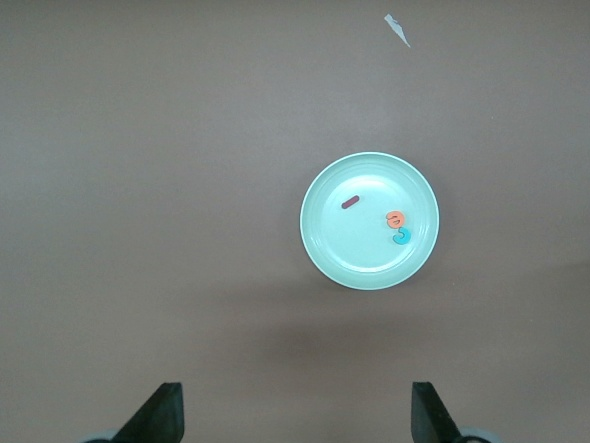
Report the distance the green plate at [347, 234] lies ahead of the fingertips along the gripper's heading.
41.4 centimetres

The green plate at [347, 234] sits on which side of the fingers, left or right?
right

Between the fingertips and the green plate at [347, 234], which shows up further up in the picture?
the green plate at [347, 234]

